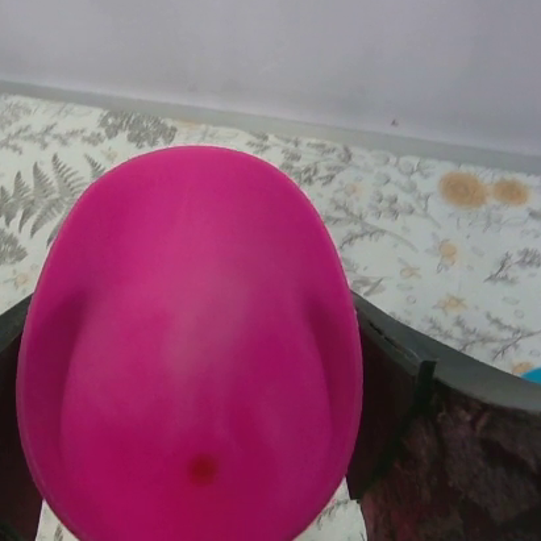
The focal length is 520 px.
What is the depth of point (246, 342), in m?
0.100
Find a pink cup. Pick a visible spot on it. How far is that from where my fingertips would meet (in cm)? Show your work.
Where the fingertips would meet: pixel (197, 295), depth ≈ 14.9 cm
Pink cup: pixel (190, 375), depth ≈ 9.7 cm
Forward = object depth - fingertip depth = 9.7 - 14.9 = -5.2 cm
Right of the fingertips ≈ -0.1 cm
Down from the fingertips ≈ 0.9 cm
Straight-line distance = √(forward² + right² + down²) = √((-5.2)² + (-0.1)² + 0.9²) = 5.3 cm
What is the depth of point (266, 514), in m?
0.092
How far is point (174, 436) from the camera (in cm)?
9.4
